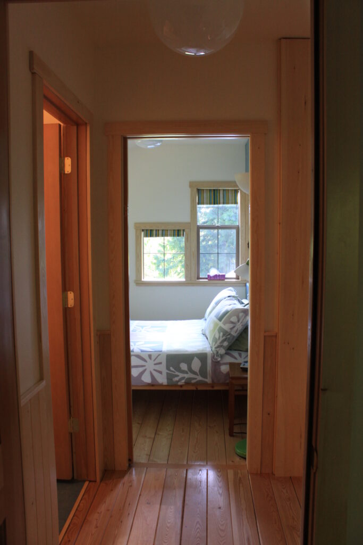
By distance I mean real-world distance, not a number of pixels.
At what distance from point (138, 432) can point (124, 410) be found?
74 centimetres

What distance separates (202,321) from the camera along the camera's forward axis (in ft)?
16.0

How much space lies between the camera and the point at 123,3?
2.07 meters

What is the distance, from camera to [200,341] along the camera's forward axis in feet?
12.4

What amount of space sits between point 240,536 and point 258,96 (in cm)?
256

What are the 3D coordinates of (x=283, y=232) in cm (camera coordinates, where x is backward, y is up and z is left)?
(-248, 26, -65)

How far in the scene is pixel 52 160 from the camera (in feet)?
7.72

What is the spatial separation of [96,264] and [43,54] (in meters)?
1.24

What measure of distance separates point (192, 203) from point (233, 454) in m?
3.75

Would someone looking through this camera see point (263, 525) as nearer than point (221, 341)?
Yes

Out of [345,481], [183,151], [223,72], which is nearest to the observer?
[345,481]

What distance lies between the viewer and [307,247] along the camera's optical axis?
2461 millimetres

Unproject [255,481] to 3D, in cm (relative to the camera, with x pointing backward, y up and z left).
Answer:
(-253, -136, -49)

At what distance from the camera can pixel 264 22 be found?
7.40ft

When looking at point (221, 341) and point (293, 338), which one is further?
point (221, 341)

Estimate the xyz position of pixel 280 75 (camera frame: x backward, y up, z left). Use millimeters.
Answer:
(-2432, 1236, -620)

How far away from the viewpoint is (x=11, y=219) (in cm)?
137

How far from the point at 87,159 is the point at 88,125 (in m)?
0.21

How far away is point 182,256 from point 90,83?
143 inches

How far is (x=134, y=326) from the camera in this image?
4.61m

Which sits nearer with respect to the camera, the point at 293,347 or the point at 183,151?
the point at 293,347

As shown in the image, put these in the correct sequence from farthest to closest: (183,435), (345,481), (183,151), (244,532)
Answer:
1. (183,151)
2. (183,435)
3. (244,532)
4. (345,481)

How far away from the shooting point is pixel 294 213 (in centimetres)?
247
